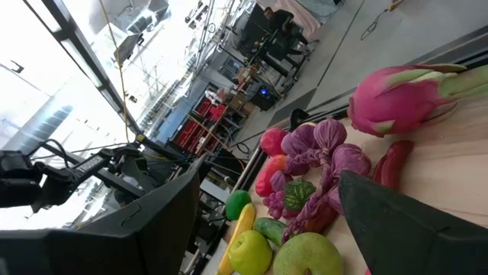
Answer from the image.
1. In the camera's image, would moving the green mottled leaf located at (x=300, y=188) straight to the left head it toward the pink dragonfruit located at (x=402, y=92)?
no
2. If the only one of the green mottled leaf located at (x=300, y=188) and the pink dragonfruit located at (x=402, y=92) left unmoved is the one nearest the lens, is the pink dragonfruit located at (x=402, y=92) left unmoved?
yes
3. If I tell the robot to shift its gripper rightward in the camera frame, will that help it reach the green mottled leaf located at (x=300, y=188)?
yes
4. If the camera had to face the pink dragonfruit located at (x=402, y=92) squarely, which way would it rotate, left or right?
right
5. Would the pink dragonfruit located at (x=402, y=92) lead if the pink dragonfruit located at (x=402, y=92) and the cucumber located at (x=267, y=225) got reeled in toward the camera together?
yes
